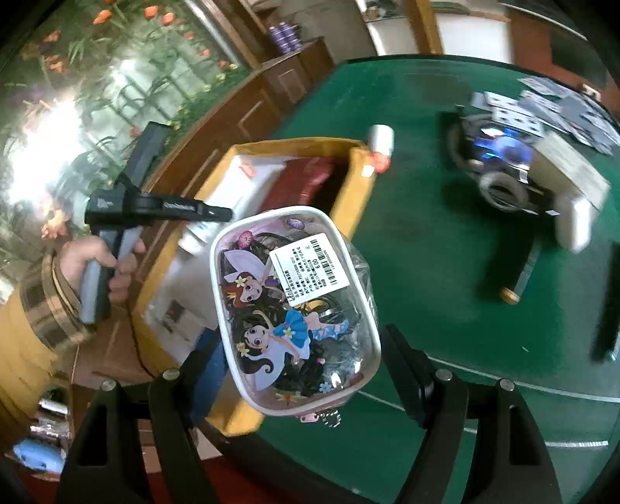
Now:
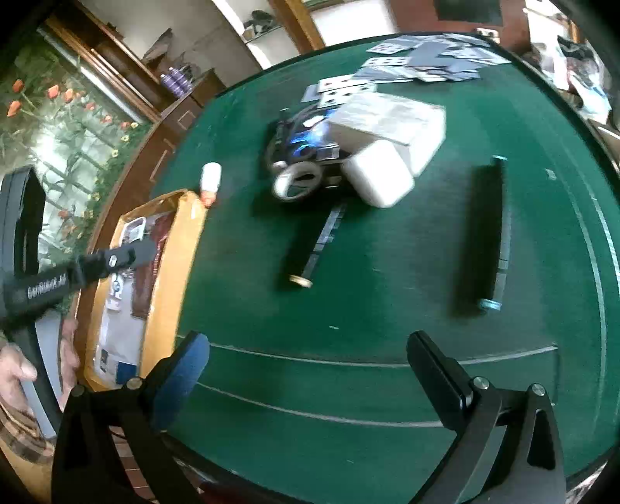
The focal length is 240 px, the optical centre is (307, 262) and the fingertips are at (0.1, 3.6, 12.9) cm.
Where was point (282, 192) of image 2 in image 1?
[487, 195]
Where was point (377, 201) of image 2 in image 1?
[572, 245]
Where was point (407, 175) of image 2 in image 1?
[588, 231]
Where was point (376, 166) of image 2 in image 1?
[583, 216]
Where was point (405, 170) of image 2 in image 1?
[588, 227]
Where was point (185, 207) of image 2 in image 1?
[358, 162]
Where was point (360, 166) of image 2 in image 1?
[576, 213]
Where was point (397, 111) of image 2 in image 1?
[584, 170]
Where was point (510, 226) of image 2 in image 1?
out of view
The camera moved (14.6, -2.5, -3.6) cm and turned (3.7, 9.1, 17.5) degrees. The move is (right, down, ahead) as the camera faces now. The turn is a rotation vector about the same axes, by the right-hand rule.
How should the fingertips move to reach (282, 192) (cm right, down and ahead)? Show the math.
In image 1: (487, 195)
Lens distortion: too large to triangulate
Depth by eye ≈ 24.6 cm
Right of the camera ≈ -2.7 cm
Down from the camera ≈ -7.5 cm
Offset = (right, down, depth) - fingertips = (-2.7, -7.5, 24.6) - (0.1, 3.6, 12.9) = (-2.8, -11.1, 11.7) cm
If I closed now, would that point be between the fingertips? no
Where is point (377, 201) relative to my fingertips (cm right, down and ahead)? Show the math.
In image 1: (572, 245)
Lens distortion: too large to triangulate
Depth by eye ≈ 18.4 cm
Right of the camera ≈ 5.7 cm
Down from the camera ≈ -5.0 cm
Offset = (right, down, depth) - fingertips = (5.7, -5.0, 18.4) - (0.1, 3.6, 12.9) = (5.6, -8.6, 5.5) cm
If I closed now, would that point be between the fingertips? no
